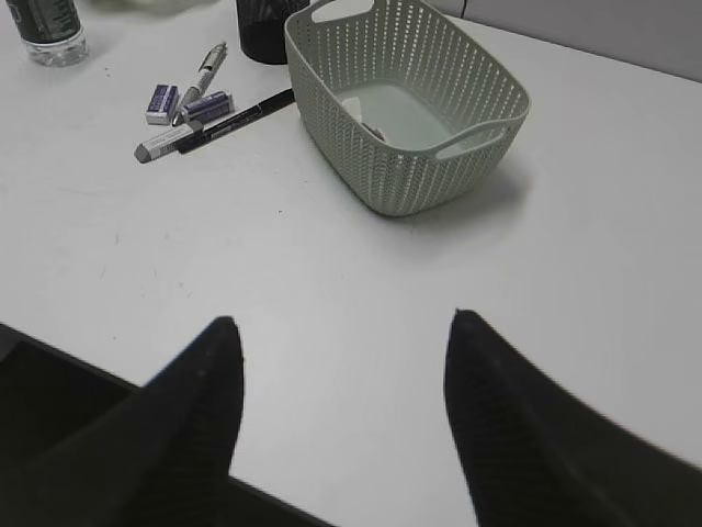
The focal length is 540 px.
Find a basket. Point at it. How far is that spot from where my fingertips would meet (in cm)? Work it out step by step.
Where the fingertips would meet: at (347, 357), depth ≈ 12.1 cm
Basket: at (446, 109), depth ≈ 53.1 cm
Forward = object depth - fingertip depth = 53.1 - 12.1 = 41.0 cm
Right of the fingertips ≈ 9.4 cm
Down from the fingertips ≈ -15.8 cm
Total distance = sqrt(forward^2 + right^2 + down^2) = sqrt(41.0^2 + 9.4^2 + (-15.8)^2) = 44.9 cm
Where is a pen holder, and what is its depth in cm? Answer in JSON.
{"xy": [261, 17], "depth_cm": 55.2}
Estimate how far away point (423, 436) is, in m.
0.341
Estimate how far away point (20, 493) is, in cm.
6.0
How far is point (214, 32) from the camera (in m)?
0.619
